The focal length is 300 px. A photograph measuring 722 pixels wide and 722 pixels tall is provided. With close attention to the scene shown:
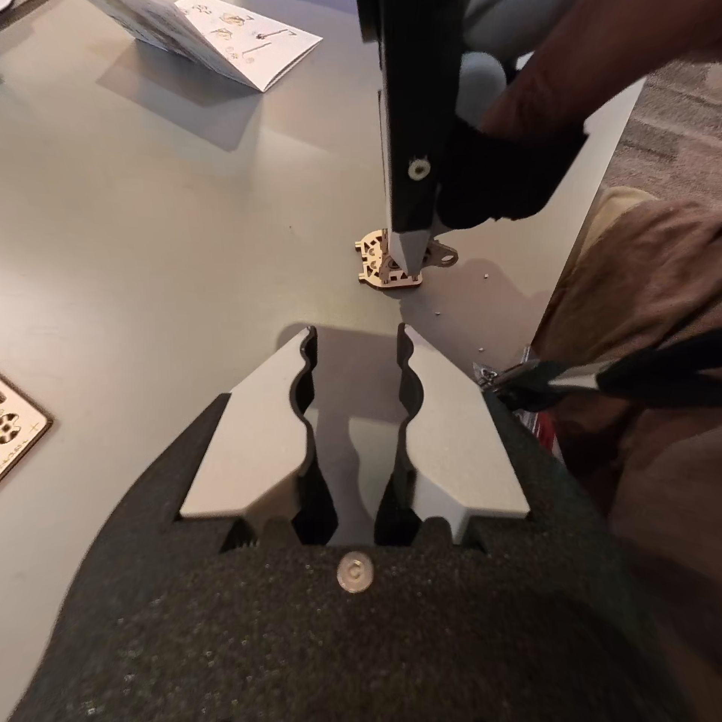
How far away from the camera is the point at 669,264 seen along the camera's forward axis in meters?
0.162

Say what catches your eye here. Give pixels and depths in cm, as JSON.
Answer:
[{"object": "flat wooden plate", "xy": [371, 258], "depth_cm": 19.9}, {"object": "folded instruction leaflet", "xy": [242, 43], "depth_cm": 28.0}, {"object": "grey table", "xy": [156, 234], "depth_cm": 21.5}, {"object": "punched-out wooden parts sheet", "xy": [15, 434], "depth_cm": 16.7}, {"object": "small darker wooden sub-assembly", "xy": [439, 255], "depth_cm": 17.1}]

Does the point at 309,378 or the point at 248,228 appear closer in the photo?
the point at 309,378

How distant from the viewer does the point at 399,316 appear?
188 millimetres

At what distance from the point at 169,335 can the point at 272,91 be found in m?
0.234

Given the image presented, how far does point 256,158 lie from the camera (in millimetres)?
237

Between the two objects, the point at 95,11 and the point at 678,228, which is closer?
the point at 678,228

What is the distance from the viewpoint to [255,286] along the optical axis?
19.8 cm

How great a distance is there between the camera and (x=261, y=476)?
6.9 centimetres

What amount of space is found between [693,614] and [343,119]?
351 mm

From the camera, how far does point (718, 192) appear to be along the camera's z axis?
39.56 inches

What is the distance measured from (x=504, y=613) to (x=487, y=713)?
1.1cm

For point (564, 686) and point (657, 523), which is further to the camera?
point (657, 523)

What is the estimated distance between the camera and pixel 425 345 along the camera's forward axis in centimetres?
11.9

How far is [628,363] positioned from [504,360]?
0.295 ft

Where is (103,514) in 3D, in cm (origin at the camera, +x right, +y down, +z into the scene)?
(-13.2, 7.9, 15.5)

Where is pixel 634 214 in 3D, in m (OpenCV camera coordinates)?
(0.164, -0.088, 0.182)

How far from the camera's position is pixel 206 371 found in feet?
0.589
